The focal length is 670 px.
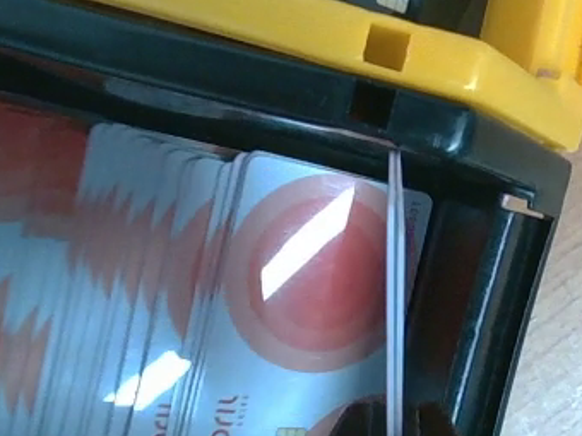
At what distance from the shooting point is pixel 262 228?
17.2 cm

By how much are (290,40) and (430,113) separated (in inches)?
1.03

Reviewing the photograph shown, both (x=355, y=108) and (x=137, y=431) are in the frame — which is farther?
(x=137, y=431)

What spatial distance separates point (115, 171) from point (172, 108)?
0.029m

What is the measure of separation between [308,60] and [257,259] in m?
0.073

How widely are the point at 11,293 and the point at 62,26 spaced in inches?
3.35

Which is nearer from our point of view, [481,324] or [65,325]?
[481,324]

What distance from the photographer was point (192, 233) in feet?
0.561

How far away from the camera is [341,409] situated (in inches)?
7.27

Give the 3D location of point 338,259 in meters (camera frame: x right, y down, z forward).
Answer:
(0.013, 0.011, 0.178)

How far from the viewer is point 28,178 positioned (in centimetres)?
17.0

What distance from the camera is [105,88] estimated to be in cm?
14.8

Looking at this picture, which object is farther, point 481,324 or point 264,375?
point 264,375

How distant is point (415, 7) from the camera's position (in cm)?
17.0

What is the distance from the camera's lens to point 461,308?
0.503 ft

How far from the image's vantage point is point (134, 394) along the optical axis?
0.174 m

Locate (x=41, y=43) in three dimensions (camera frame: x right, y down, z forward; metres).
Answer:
(-0.039, -0.028, 0.111)

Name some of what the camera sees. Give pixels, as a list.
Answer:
- card (396, 236)
